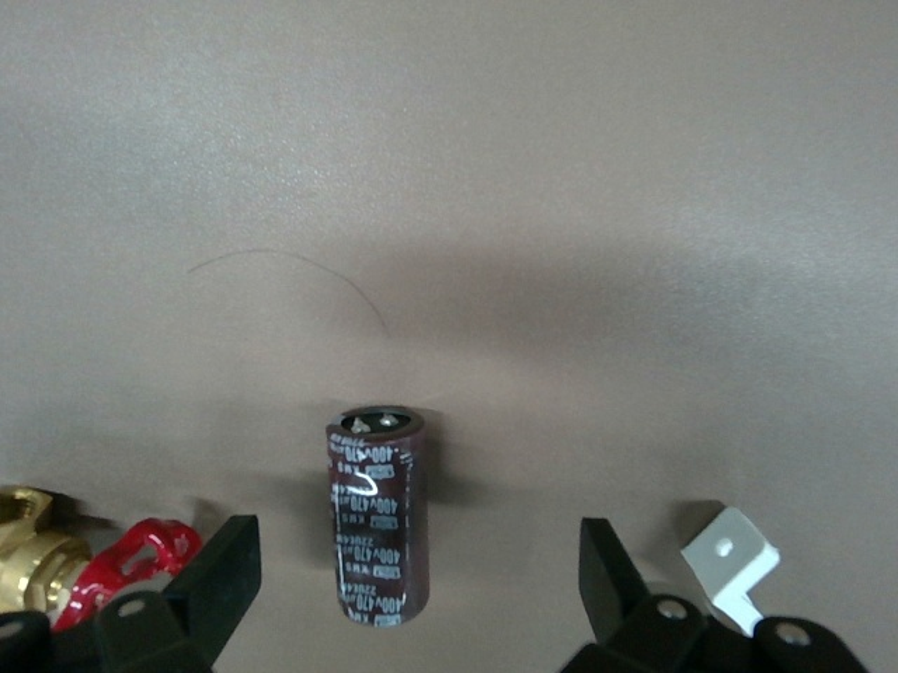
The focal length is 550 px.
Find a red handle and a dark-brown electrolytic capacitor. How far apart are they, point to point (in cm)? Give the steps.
Red handle: pixel (104, 578), depth: about 14.6 cm
Dark-brown electrolytic capacitor: pixel (376, 518), depth: about 15.9 cm
Offset across the image: about 7.3 cm
Depth offset = 15.9 - 14.6 = 1.3 cm
Total distance = sqrt(offset across the image^2 + depth offset^2) = sqrt(7.3^2 + 1.3^2) = 7.4 cm
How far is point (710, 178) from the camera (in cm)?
16.6
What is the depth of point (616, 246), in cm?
17.0
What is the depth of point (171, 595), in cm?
11.4
